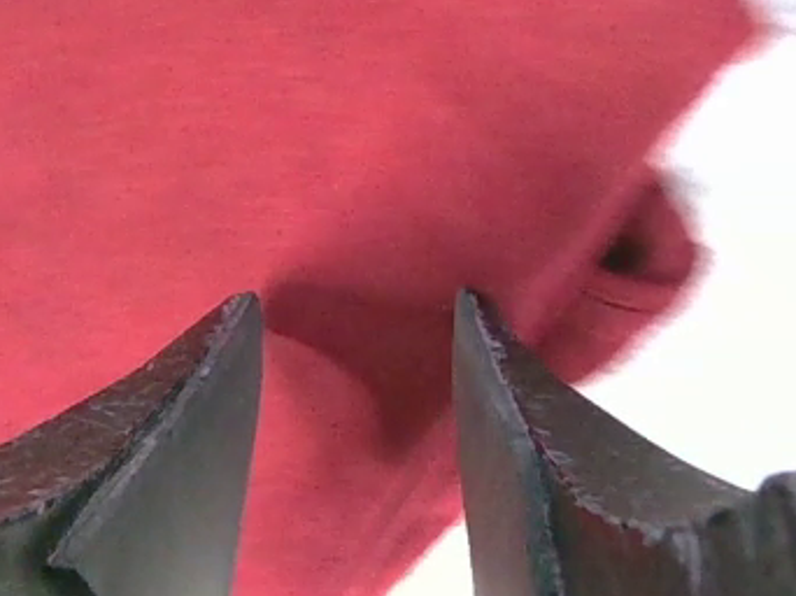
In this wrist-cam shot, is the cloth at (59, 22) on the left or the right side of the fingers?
left
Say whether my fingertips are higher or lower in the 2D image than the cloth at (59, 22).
lower
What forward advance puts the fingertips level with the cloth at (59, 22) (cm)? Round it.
4cm
